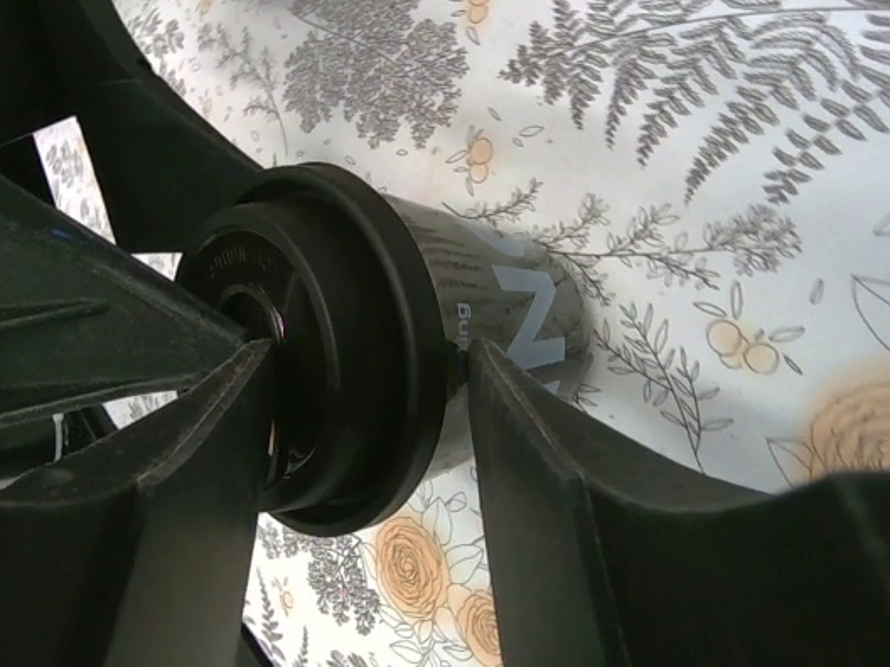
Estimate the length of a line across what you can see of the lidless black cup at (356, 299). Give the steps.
Real size: about 8.7 cm
Endpoints: (272, 170), (462, 460)
Apparent size = sqrt((462 - 272)^2 + (460 - 170)^2) = 347 px
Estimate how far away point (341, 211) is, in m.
0.152
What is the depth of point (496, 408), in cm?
11.4
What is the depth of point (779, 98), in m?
0.172
